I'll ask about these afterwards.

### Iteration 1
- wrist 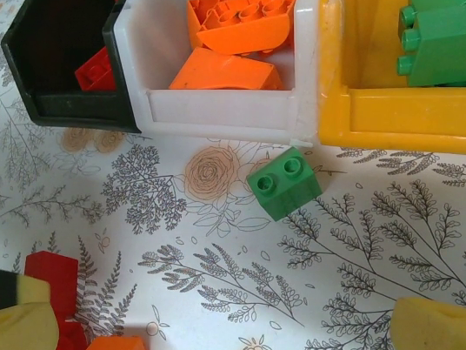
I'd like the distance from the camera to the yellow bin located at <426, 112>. 6 inches
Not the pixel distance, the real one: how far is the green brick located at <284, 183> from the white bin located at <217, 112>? 2 inches
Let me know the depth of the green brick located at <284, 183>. 7 inches
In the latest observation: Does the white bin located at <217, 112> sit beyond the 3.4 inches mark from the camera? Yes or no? yes

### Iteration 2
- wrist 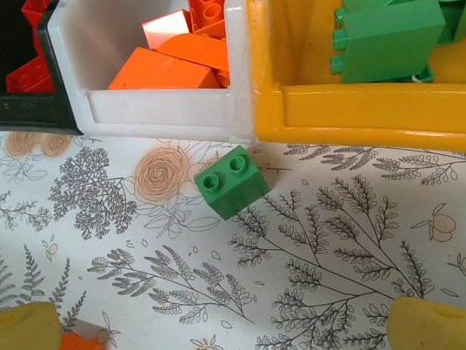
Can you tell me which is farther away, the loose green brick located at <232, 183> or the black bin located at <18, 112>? the black bin

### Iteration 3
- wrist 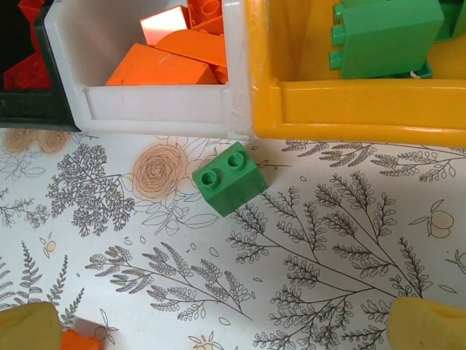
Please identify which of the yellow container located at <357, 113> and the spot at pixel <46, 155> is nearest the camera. the yellow container located at <357, 113>
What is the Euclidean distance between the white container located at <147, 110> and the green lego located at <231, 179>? 3 inches
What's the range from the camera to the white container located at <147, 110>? 8 inches

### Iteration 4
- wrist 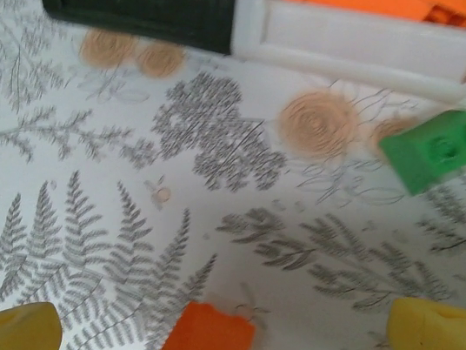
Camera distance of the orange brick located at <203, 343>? 5 inches

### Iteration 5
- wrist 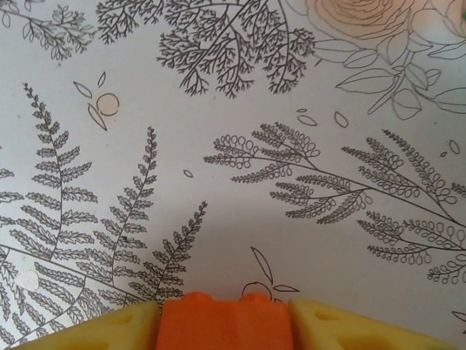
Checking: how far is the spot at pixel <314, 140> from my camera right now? 4 inches

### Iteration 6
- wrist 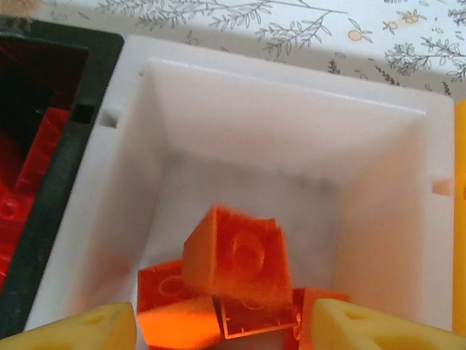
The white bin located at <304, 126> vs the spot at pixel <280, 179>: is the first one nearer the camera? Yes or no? yes
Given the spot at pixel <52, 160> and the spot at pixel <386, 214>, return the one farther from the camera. the spot at pixel <386, 214>
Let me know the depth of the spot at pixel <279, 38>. 9 inches
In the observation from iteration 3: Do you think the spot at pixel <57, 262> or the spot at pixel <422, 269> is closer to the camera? the spot at pixel <422, 269>
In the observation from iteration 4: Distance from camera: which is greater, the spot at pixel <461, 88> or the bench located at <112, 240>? the bench located at <112, 240>
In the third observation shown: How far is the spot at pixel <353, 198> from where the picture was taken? 7 inches
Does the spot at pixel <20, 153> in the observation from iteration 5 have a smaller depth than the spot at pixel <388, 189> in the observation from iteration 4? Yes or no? yes
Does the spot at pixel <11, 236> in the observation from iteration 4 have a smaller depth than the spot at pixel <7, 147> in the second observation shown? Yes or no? yes
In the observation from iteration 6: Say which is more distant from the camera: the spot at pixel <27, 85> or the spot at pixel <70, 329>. the spot at pixel <27, 85>
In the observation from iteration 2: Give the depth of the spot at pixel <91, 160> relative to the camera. 10 inches
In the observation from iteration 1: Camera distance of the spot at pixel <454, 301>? 6 inches
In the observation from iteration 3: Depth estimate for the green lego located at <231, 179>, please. 7 inches
